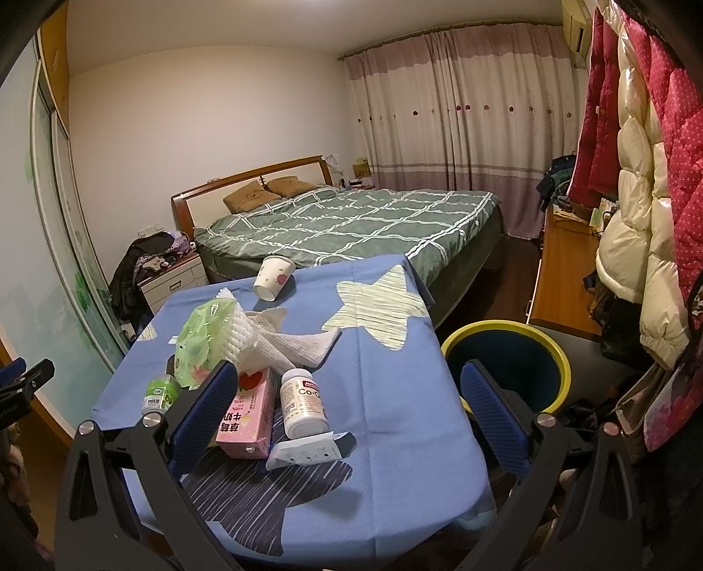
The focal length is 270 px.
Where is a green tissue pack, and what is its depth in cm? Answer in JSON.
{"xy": [200, 338], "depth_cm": 29.3}
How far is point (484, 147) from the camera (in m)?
2.400
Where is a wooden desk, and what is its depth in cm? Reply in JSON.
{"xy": [563, 272], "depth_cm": 78.6}
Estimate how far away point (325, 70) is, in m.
2.805
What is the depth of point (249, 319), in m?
0.332
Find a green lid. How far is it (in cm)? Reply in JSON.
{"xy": [161, 393], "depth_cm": 28.8}
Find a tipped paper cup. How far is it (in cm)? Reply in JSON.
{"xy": [273, 272], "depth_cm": 55.9}
